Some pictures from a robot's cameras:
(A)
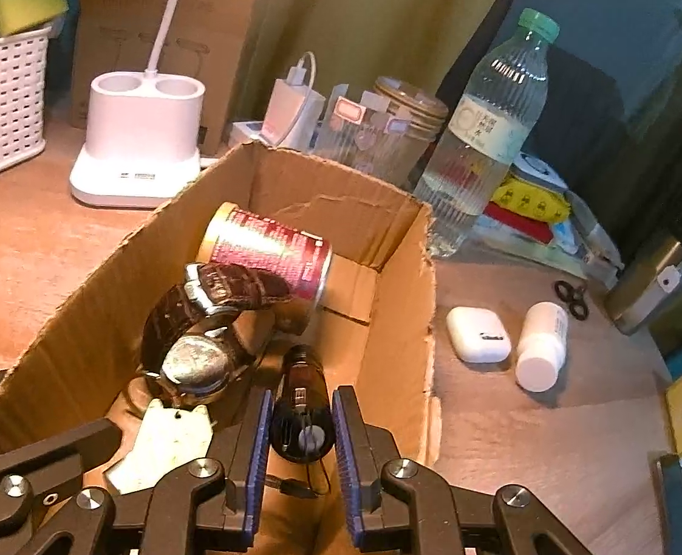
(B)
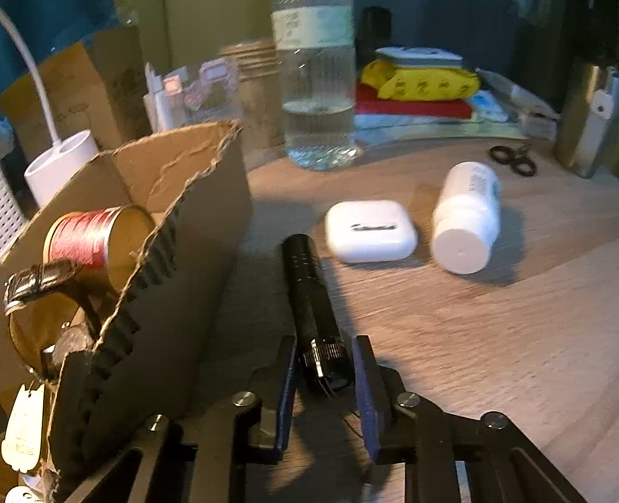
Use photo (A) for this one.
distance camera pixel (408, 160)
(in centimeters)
Approx. 32.6 cm

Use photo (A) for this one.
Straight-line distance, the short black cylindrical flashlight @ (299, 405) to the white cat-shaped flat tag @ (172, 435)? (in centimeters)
Approx. 4.9 cm

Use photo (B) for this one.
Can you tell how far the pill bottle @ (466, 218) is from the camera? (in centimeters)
Approx. 13.9 cm

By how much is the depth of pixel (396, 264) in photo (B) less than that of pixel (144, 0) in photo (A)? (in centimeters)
3.4 cm

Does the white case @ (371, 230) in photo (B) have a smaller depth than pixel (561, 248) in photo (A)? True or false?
True

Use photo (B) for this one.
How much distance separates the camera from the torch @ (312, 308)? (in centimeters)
Approx. 13.2 cm

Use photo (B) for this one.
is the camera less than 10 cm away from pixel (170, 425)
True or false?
True

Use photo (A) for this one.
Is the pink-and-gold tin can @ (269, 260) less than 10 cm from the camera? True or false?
False

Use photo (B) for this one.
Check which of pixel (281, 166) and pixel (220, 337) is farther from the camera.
Pixel (281, 166)

